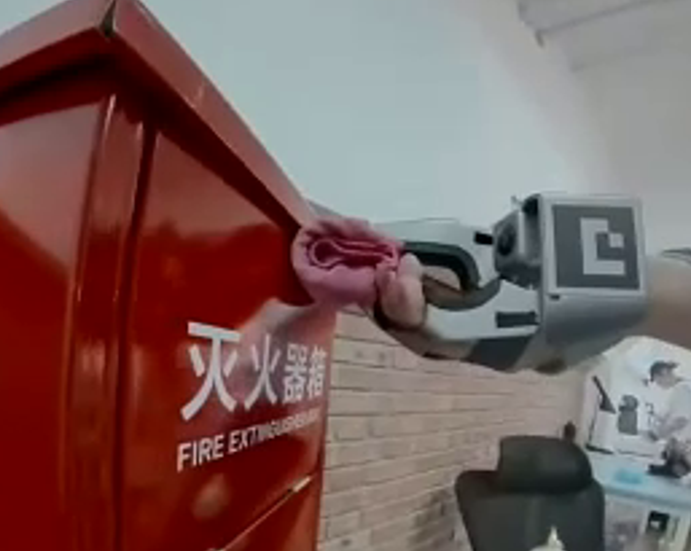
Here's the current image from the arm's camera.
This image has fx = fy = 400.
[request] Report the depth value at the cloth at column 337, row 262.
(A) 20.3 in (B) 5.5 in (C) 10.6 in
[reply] C
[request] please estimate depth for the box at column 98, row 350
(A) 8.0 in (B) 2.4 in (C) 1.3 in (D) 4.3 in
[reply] D
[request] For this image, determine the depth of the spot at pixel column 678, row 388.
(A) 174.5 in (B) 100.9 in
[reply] B
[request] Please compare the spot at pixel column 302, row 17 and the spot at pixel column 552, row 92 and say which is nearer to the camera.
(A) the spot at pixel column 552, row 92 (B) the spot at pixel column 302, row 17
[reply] B
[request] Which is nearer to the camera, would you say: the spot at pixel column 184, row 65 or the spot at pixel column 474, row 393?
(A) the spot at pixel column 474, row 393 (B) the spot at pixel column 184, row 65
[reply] B
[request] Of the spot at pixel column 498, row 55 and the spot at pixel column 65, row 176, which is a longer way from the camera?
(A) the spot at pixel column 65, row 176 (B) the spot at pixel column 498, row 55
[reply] B
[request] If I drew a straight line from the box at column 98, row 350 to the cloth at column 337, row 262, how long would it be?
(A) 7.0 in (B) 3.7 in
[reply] A
